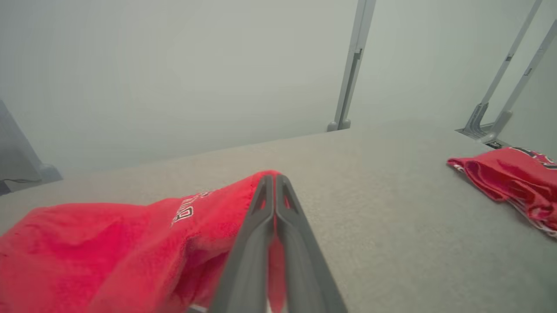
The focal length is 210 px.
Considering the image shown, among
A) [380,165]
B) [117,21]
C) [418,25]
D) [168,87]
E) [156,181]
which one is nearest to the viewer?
[156,181]

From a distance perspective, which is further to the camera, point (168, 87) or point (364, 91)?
point (364, 91)

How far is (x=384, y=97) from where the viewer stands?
90.3cm

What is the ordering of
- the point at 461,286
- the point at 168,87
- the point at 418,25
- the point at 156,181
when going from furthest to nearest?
the point at 418,25 > the point at 168,87 > the point at 156,181 > the point at 461,286

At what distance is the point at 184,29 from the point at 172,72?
0.111 meters

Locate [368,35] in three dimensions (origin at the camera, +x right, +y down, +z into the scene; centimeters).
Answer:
(30.6, -45.2, 71.3)

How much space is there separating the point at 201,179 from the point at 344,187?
22.6 centimetres

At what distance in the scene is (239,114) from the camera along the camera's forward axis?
27.36 inches

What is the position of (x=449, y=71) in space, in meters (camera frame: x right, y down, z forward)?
(0.810, -0.455, 0.977)

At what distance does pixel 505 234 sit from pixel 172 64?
74.7 cm

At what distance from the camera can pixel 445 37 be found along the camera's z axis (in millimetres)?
848

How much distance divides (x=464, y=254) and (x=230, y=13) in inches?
26.45

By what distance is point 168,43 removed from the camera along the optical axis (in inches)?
20.27

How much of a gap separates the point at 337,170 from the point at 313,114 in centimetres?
48.6

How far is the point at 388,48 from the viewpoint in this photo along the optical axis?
2.538 feet

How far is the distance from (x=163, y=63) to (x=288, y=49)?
35.1 centimetres

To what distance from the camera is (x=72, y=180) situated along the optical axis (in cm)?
33.8

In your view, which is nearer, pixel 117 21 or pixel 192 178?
pixel 192 178

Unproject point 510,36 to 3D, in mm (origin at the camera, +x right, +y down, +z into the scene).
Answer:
(1175, -667, 992)

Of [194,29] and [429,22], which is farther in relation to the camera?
[429,22]

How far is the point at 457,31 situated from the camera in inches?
33.61

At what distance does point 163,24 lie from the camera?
0.491 metres

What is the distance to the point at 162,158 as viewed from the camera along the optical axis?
0.676m
